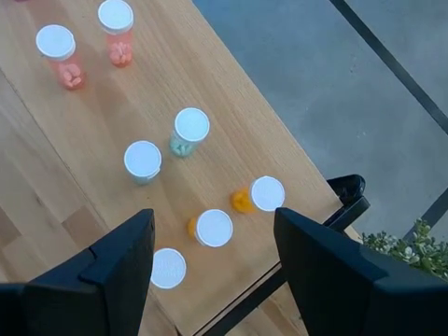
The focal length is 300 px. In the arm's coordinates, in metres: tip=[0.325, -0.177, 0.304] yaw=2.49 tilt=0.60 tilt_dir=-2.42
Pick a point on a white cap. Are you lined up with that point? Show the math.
White cap: pixel (169, 267)
Spot straight below the gripper: (177, 230)
Error right in the picture ≈ -0.011 m
Error up in the picture ≈ -0.026 m
Picture right, in the arm's axes = (cos(yaw), sin(yaw)) = (cos(2.49), sin(2.49)) = (-0.795, 0.606)
Picture up, in the arm's axes = (-sin(yaw), cos(yaw)) = (-0.606, -0.795)
Move = error right · picture right + error up · picture up = -0.011 · (-0.795, 0.606) + (-0.026) · (-0.606, -0.795) = (0.025, 0.014) m
Target = tip + move = (0.325, -0.177) + (0.025, 0.014) = (0.350, -0.163) m
Length of the move = √(0.025² + 0.014²) = 0.029 m
Lined up (within 0.02 m)? 0.029 ≥ 0.02, so no
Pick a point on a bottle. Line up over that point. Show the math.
Bottle: pixel (55, 40)
Spot straight below the gripper: (177, 230)
Error right in the picture ≈ -0.098 m
Error up in the picture ≈ 0.133 m
Picture right, in the arm's axes = (cos(yaw), sin(yaw)) = (cos(2.49), sin(2.49)) = (-0.795, 0.606)
Picture up, in the arm's axes = (-sin(yaw), cos(yaw)) = (-0.606, -0.795)
Move = error right · picture right + error up · picture up = -0.098 · (-0.795, 0.606) + 0.133 · (-0.606, -0.795) = (-0.003, -0.165) m
Target = tip + move = (0.325, -0.177) + (-0.003, -0.165) = (0.322, -0.342) m
Length of the move = √((-0.003)² + (-0.165)²) = 0.165 m
Lined up before moving (within 0.02 m)? 0.165 ≥ 0.02, so no
